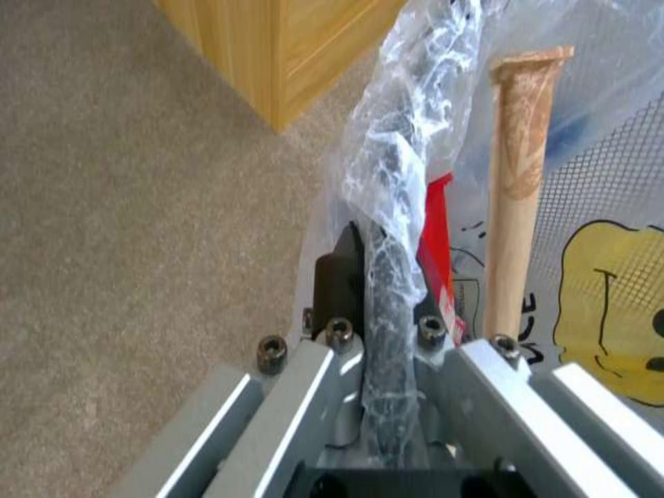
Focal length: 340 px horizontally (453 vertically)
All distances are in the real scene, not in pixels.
The spot at (254, 324) and the spot at (99, 282) are 21.7 cm apart.
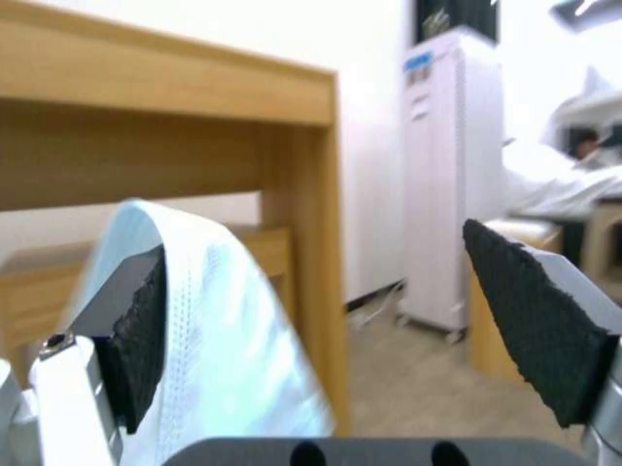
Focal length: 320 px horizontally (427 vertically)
The spot at (28, 27) and the spot at (166, 24) are 80.9 cm apart.
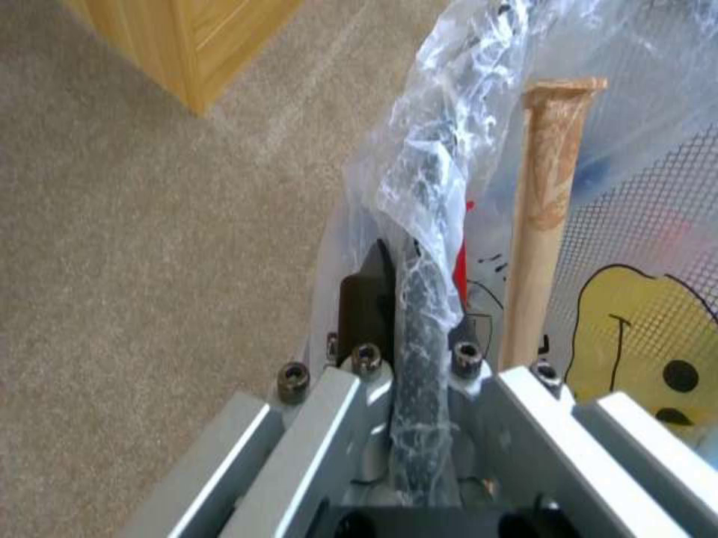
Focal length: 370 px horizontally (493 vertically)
The spot at (710, 420) and the spot at (637, 230) are 9.1 cm apart.
